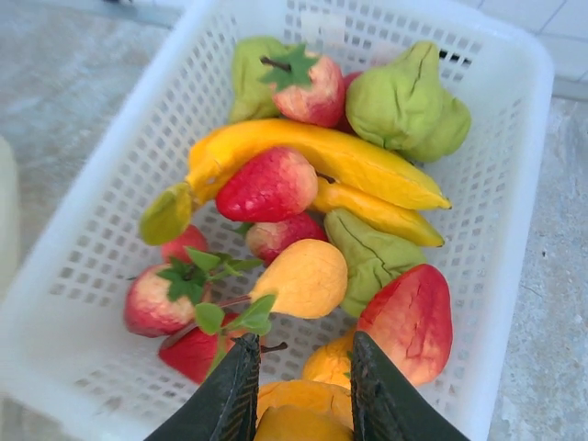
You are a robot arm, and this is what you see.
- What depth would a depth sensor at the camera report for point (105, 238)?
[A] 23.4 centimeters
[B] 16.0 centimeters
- A
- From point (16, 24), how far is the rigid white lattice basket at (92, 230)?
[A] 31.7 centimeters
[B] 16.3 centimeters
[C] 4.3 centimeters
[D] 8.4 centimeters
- A
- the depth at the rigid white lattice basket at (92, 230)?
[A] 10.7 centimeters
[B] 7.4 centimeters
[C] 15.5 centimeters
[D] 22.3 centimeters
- D
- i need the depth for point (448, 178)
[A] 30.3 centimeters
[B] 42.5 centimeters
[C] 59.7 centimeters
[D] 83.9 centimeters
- A
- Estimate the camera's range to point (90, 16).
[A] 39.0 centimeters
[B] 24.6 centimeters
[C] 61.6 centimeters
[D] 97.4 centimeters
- A
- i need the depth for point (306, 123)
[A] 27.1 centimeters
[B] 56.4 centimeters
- A
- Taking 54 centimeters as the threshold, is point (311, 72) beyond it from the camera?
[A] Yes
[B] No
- B
